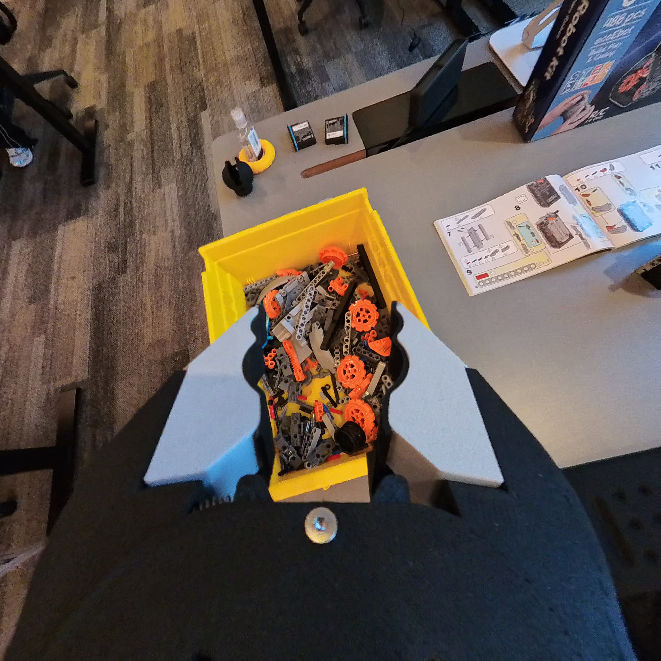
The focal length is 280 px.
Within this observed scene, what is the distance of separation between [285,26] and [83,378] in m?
2.446

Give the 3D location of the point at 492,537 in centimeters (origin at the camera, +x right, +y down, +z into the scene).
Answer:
(3.0, 3.8, 5.2)

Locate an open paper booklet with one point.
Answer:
(537, 231)

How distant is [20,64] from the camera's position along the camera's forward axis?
2325 millimetres

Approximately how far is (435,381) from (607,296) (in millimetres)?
394

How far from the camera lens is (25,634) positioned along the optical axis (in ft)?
0.137

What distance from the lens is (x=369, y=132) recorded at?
1.583 ft

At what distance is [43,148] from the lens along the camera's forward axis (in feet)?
6.201

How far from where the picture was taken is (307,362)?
0.365 m

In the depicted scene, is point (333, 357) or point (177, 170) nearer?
point (333, 357)

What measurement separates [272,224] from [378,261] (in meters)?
0.135

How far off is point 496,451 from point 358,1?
8.194 feet

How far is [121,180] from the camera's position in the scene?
1659 millimetres

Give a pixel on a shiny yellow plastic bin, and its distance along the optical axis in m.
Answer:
(285,231), 0.347 m

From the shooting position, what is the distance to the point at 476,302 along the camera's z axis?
0.362 meters

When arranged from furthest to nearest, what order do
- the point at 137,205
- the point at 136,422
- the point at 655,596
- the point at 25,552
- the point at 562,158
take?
the point at 137,205
the point at 25,552
the point at 562,158
the point at 655,596
the point at 136,422

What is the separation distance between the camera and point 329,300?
14.23 inches

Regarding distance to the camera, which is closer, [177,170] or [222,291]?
[222,291]

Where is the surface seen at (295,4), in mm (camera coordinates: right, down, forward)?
(-243, -2219, 1910)
